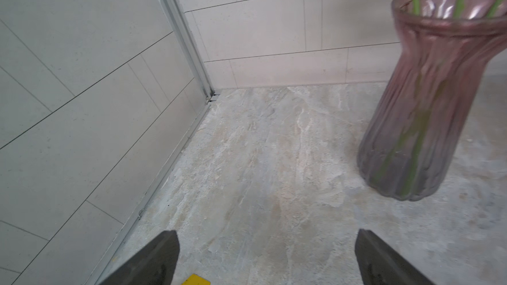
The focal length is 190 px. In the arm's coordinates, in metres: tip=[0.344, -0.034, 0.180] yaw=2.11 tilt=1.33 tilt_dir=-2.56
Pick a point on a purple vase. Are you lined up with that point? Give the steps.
Purple vase: pixel (408, 144)
Where the gripper would land, going straight down: below the image
Error right in the image ≈ 0.145 m
Error up in the image ≈ 0.111 m
Image right, in the arm's axes = (cos(yaw), sin(yaw)) = (cos(2.11), sin(2.11)) = (-0.513, 0.858)
Image up, in the arm's axes = (-sin(yaw), cos(yaw)) = (-0.858, -0.513)
Move = error right × image right + error up × image up = 0.145 × (-0.513, 0.858) + 0.111 × (-0.858, -0.513) = (-0.170, 0.067) m
Goal = tip + move = (0.344, -0.034) + (-0.170, 0.067) = (0.174, 0.033) m
Distance to move = √((-0.170)² + 0.067²) = 0.183 m
Lined up (within 0.02 m)? 0.183 ≥ 0.02, so no
